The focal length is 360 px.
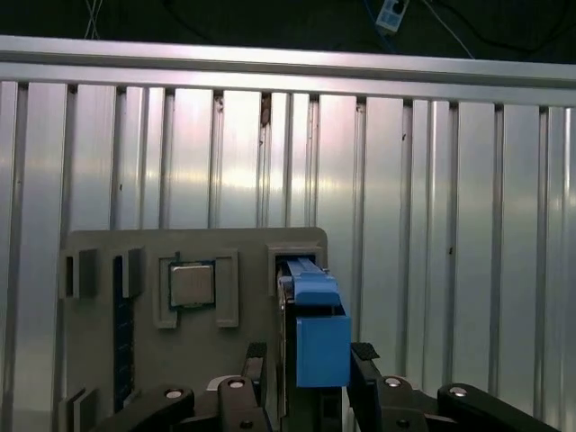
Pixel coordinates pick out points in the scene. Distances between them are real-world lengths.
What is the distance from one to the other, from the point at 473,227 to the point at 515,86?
5.02 inches

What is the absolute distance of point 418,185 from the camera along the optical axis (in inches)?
11.85

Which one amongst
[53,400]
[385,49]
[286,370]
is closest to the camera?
[286,370]

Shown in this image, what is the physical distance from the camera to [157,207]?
0.29 meters

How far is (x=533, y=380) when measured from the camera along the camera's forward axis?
0.979 ft

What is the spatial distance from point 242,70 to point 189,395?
266 mm

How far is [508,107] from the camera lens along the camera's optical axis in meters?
0.30

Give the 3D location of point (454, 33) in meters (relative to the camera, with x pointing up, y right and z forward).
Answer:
(0.615, 0.554, 1.165)

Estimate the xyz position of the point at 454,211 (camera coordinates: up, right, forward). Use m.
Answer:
(0.008, 0.144, 0.303)

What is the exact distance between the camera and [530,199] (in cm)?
30.3

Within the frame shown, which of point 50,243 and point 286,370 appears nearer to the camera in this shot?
point 286,370

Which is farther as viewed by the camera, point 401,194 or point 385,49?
point 385,49

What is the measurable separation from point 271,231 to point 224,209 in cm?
4.3

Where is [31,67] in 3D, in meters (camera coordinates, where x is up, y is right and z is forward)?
(0.126, -0.210, 0.291)

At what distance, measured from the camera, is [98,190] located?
0.29 metres

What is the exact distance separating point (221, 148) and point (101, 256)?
12.9 cm

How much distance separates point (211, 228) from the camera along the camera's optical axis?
0.963 ft

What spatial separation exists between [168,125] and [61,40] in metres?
0.11

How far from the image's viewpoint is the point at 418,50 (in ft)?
3.80

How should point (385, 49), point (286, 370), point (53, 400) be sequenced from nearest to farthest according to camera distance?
point (286, 370)
point (53, 400)
point (385, 49)

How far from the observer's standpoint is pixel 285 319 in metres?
0.14

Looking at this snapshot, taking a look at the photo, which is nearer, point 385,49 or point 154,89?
point 154,89

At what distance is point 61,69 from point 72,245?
146mm
